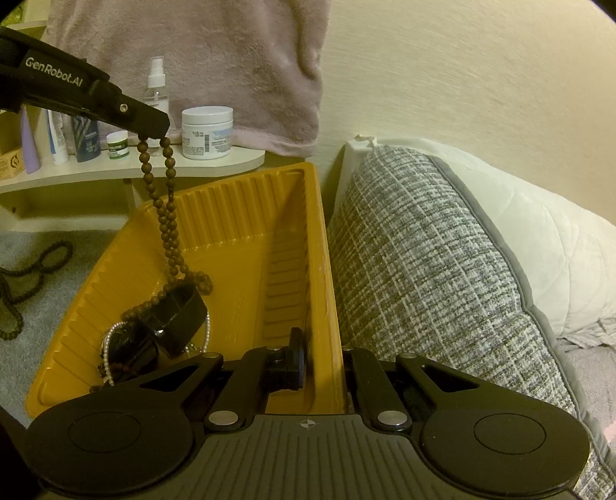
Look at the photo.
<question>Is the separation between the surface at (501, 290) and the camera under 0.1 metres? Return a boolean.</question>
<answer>False</answer>
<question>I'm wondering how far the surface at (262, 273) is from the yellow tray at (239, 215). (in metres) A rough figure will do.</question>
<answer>0.09 metres</answer>
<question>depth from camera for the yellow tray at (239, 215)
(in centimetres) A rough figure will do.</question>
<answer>29 centimetres</answer>
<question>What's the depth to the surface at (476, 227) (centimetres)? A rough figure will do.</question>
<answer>18 centimetres</answer>
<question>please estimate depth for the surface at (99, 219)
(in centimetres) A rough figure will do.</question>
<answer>35 centimetres</answer>
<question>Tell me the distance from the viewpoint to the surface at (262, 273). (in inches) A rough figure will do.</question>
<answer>9 inches</answer>
